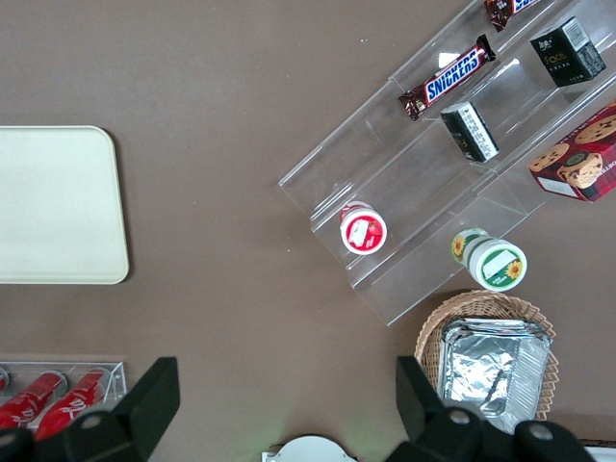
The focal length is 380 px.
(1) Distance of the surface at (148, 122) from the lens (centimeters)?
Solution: about 58.5 centimeters
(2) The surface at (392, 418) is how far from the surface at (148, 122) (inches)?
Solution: about 26.0 inches
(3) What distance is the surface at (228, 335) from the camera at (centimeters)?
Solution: about 67.2 centimeters
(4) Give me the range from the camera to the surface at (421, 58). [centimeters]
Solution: about 54.6 centimeters
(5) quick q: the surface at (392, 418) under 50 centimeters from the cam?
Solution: no
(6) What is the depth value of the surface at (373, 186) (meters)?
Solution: about 0.593 meters
